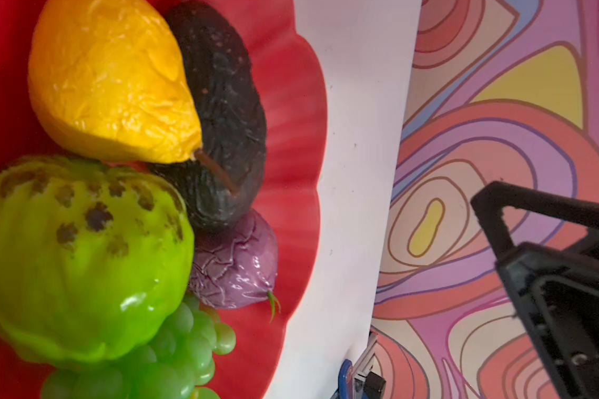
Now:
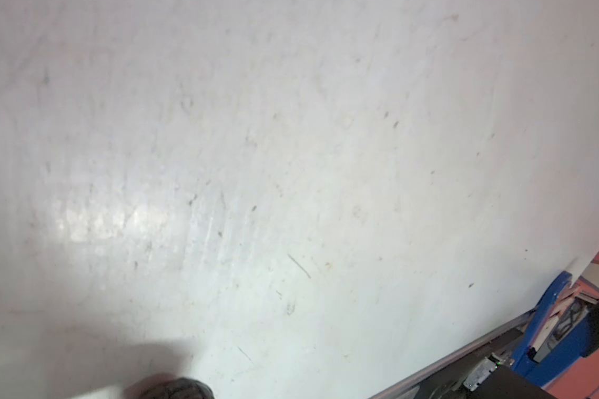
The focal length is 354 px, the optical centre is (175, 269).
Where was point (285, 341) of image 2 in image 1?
out of view
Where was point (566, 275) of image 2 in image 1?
[347, 361]
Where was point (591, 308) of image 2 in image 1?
[363, 384]
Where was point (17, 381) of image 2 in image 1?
out of view
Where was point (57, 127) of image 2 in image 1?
out of view
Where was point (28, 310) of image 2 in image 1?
out of view
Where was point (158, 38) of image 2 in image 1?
out of view
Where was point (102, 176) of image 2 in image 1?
out of view
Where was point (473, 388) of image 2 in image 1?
out of view
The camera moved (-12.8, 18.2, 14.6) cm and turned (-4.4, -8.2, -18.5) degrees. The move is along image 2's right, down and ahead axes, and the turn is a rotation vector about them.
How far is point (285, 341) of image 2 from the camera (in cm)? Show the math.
Same point in image 1: out of view, so can't triangulate
Depth ≈ 15.0 cm
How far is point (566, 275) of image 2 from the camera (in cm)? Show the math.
Same point in image 1: (347, 361)
Lens distortion: small
With the camera's turn undone = (347, 361) rotated by (4.4, 8.2, 18.5) degrees = (371, 399)
Shift in x = 371 - 566 = -195 px
Pixels from centre = 371 - 175 = 196 px
Depth = (focal length · move right - pixels from centre · move ahead) / shift = (354 · (-12.8) - 196 · 14.6) / (-195) = (-4531.2 - 2861.6) / (-195) = -7392.8 / (-195) = 37.9 cm
